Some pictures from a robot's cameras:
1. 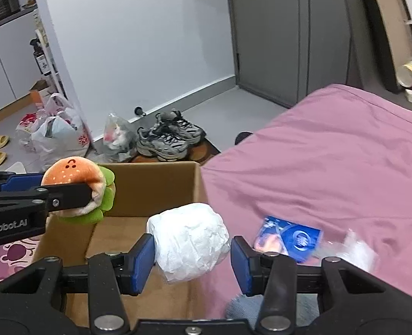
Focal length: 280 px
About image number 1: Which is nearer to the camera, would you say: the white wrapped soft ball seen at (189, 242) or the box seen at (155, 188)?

the white wrapped soft ball

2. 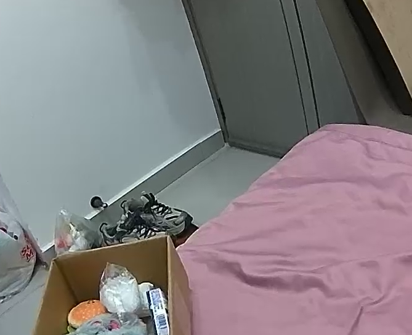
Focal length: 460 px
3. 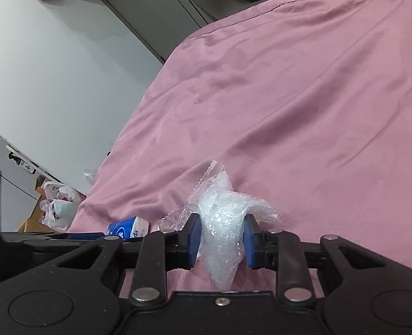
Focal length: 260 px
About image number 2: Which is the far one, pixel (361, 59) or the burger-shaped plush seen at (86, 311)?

pixel (361, 59)

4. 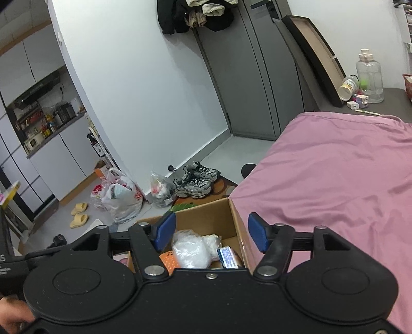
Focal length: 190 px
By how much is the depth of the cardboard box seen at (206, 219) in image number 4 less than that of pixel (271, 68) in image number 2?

136.5 cm

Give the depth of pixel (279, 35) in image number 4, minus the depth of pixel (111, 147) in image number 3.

-53.0 cm

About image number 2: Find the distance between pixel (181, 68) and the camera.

181.7 cm

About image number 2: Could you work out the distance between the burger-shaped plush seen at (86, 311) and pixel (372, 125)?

66.9 cm

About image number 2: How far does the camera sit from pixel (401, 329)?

44.2 cm

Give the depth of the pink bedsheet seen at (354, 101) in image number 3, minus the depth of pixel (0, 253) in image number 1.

-58.5 cm

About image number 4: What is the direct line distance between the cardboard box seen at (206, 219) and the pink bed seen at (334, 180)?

25.8 cm

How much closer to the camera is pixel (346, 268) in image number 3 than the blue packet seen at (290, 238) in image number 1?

24.9 cm

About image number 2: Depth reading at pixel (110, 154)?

166.0 cm

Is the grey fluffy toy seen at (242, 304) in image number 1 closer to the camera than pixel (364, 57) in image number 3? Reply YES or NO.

NO

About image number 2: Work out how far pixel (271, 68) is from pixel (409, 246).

119.0 cm

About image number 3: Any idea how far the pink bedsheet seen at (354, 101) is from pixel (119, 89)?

141.5 cm

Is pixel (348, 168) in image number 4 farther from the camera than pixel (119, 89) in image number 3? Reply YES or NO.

NO

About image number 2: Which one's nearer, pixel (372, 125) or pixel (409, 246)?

pixel (409, 246)

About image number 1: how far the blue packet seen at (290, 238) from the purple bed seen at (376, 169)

19.8 cm

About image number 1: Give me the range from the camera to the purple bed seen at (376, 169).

38.7 cm

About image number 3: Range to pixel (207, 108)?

31.0 cm

